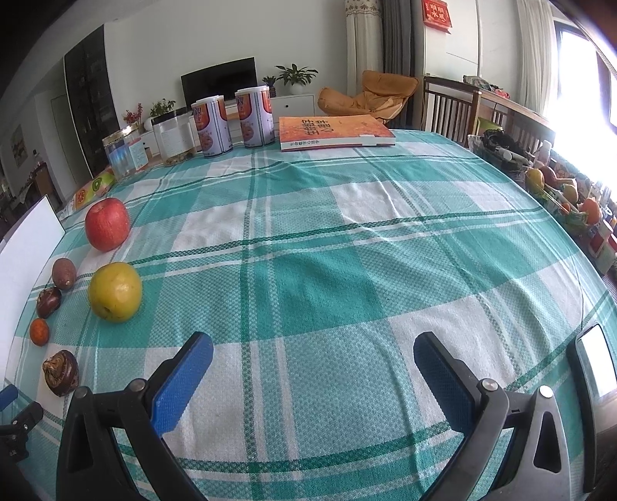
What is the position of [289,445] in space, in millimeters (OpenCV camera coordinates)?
(-11, 92, 95)

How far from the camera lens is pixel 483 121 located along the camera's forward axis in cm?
124.7

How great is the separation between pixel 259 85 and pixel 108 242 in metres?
2.728

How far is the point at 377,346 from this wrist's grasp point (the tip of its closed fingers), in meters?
0.040

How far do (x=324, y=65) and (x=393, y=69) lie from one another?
807 mm

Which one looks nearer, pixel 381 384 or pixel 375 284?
pixel 381 384

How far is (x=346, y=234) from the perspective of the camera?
0.205 m

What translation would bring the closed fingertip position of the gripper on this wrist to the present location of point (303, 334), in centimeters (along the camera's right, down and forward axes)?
(-0.6, 0.6, 1.3)

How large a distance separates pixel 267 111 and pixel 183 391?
44.5 cm

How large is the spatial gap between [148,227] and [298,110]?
2.583 metres

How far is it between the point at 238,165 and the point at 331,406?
35.7 centimetres

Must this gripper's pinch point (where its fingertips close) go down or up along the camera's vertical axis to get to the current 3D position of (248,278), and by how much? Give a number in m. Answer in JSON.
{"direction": "up", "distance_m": 0.026}

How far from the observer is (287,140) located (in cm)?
35.1

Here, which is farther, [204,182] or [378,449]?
[204,182]

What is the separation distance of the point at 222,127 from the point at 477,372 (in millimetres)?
498

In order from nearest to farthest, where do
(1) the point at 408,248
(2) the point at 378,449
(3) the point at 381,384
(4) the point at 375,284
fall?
1. (2) the point at 378,449
2. (3) the point at 381,384
3. (4) the point at 375,284
4. (1) the point at 408,248

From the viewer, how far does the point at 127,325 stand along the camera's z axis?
147mm

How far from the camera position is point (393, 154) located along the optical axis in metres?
0.343

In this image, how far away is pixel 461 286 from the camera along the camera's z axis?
15.7cm

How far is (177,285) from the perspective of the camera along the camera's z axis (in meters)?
0.176

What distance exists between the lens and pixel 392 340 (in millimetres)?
135

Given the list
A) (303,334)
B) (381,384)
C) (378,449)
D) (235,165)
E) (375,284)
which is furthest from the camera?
(235,165)

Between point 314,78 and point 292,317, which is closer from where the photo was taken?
point 292,317

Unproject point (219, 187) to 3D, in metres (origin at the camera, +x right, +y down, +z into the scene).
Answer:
(-0.126, -0.107, 0.296)

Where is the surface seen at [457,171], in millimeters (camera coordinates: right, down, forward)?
(231, -149, 304)

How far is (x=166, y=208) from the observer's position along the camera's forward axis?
27.1 centimetres

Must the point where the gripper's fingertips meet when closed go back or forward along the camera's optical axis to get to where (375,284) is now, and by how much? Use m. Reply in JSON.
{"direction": "forward", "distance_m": 0.035}
